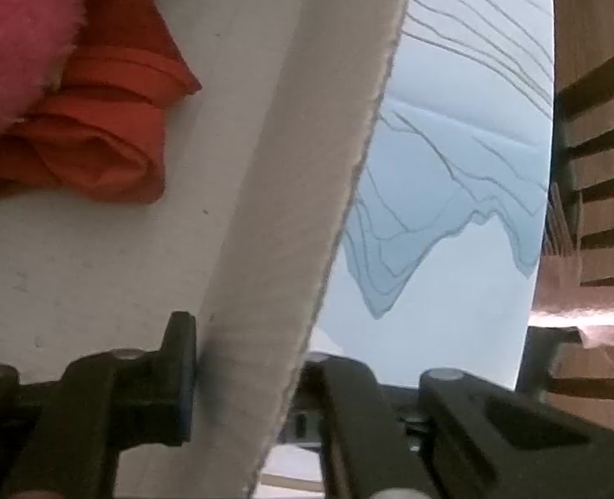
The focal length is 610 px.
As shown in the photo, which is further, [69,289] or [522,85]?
[522,85]

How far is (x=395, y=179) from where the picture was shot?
0.241 metres

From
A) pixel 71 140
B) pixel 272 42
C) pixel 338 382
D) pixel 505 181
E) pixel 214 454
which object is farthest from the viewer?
pixel 505 181

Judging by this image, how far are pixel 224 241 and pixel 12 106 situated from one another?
85 mm

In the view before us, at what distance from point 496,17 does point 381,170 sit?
0.104m

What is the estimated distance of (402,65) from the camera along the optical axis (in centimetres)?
25.0

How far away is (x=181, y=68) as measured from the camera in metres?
0.184

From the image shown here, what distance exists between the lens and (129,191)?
18.8 cm

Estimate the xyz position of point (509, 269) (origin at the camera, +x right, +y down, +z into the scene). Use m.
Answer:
(0.086, 0.009, 0.253)

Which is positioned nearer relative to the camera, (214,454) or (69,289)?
(214,454)

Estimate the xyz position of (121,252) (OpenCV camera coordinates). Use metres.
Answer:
(-0.061, 0.001, 0.198)

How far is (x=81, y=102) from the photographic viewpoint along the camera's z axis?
0.543 feet

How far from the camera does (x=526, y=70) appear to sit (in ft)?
0.893

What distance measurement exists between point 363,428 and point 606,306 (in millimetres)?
524

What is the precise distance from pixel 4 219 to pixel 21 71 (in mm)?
66

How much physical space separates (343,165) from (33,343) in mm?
132

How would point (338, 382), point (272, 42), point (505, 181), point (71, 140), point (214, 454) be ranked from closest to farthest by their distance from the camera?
point (338, 382) < point (214, 454) < point (71, 140) < point (272, 42) < point (505, 181)

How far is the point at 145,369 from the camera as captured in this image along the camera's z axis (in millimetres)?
99

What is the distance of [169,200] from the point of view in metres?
0.204

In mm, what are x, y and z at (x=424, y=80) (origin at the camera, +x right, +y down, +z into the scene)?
(51, -70, 252)

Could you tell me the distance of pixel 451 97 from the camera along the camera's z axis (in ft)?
0.838

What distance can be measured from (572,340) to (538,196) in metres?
0.435

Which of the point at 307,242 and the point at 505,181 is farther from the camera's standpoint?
the point at 505,181
